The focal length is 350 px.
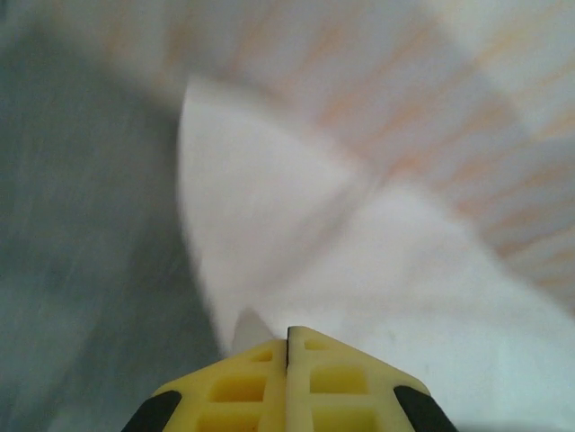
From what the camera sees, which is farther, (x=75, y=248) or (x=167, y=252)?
(x=167, y=252)

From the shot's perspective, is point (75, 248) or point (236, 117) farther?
point (236, 117)

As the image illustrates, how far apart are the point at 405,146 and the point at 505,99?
5.17 inches

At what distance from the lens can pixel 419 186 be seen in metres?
0.564

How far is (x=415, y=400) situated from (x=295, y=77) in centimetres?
45.1

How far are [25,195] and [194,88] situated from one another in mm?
256

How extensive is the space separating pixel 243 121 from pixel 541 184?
1.456 feet

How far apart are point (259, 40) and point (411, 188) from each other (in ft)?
1.062

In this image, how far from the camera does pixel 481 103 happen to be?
1.433 ft

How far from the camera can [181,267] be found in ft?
1.382

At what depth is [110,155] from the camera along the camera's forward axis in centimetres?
42.6

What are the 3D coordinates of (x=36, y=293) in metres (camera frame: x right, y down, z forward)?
(-0.230, 0.072, 0.326)

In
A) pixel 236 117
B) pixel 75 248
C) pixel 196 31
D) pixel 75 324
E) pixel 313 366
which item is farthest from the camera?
pixel 236 117

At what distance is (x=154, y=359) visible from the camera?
363 mm

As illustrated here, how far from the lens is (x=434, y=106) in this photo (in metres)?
0.452

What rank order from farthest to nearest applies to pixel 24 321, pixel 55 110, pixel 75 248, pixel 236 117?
pixel 236 117
pixel 55 110
pixel 75 248
pixel 24 321

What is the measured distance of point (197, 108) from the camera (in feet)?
1.622

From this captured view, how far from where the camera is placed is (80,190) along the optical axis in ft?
1.272

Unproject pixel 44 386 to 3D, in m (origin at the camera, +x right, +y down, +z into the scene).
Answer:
(-0.207, 0.147, 0.303)

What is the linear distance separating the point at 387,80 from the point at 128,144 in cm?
33.5

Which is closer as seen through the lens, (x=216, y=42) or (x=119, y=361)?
(x=119, y=361)

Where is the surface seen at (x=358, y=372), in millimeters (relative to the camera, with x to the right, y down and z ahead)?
(16, 32, 72)

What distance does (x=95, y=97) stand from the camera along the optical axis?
0.446 metres
